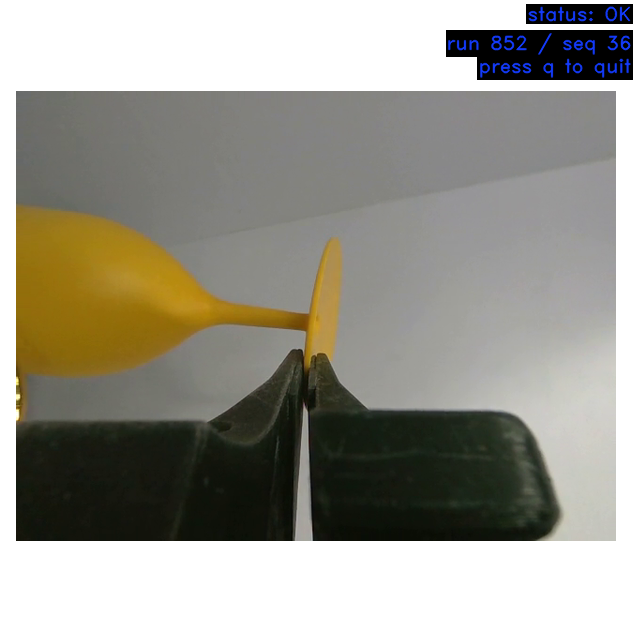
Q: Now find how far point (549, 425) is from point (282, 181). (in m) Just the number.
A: 0.386
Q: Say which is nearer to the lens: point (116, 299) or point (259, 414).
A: point (259, 414)
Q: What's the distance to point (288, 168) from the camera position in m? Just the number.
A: 0.437
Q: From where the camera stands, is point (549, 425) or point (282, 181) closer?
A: point (549, 425)
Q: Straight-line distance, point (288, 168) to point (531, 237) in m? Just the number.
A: 0.291
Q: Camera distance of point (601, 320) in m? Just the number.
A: 0.363
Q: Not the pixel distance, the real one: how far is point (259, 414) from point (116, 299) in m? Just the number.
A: 0.097
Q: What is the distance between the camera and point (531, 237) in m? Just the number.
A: 0.417
